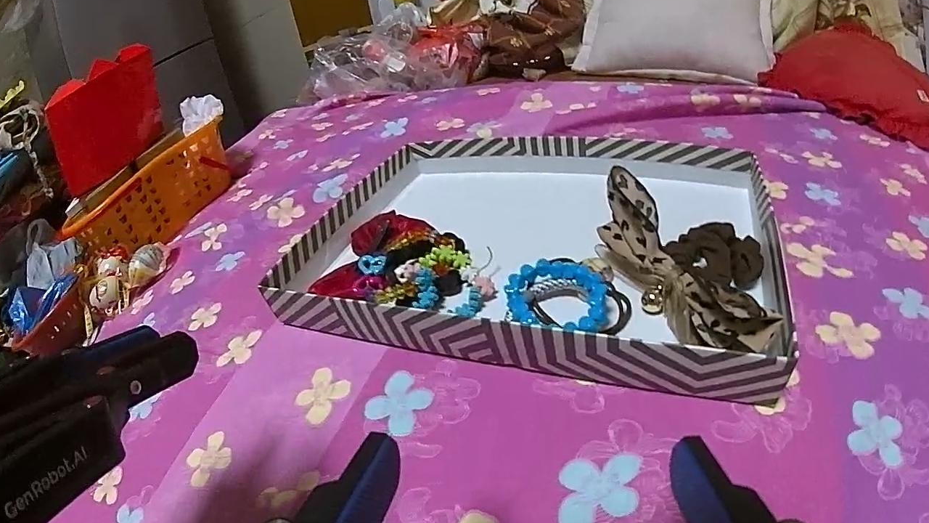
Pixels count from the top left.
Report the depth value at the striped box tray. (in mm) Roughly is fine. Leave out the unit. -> 192
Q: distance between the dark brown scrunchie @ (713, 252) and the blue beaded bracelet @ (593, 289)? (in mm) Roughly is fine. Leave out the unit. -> 73
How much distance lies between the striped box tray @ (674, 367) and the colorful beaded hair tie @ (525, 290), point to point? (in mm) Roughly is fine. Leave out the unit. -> 103
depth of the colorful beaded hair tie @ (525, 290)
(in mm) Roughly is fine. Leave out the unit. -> 259
